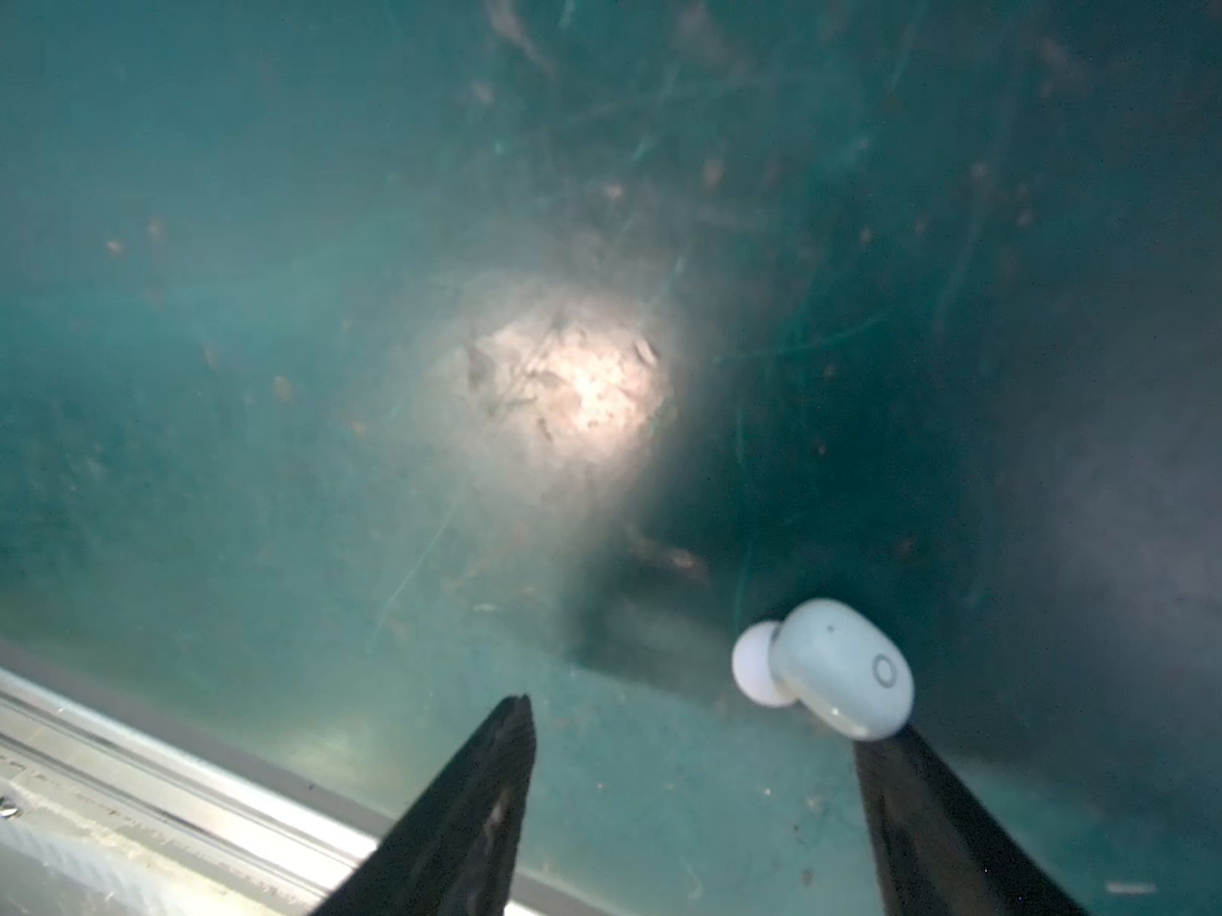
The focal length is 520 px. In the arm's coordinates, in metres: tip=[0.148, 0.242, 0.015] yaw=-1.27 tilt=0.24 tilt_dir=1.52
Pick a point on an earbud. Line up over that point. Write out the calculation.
Earbud: pixel (827, 671)
Going straight down, the gripper lands at: (721, 696)
Offset right in the image ≈ 0.018 m
Offset up in the image ≈ 0.021 m
Image right, in the arm's axes = (cos(yaw), sin(yaw)) = (cos(-1.27), sin(-1.27)) = (0.296, -0.955)
Image up, in the arm's axes = (-sin(yaw), cos(yaw)) = (0.955, 0.296)
Move = offset right × image right + offset up × image up = 0.018 × (0.296, -0.955) + 0.021 × (0.955, 0.296) = (0.025, -0.011) m
Goal = tip + move = (0.148, 0.242) + (0.025, -0.011) = (0.173, 0.231) m
Length of the move = √(0.025² + (-0.011)²) = 0.027 m
Lined up before the move (within 0.02 m)? 0.027 ≥ 0.02, so no
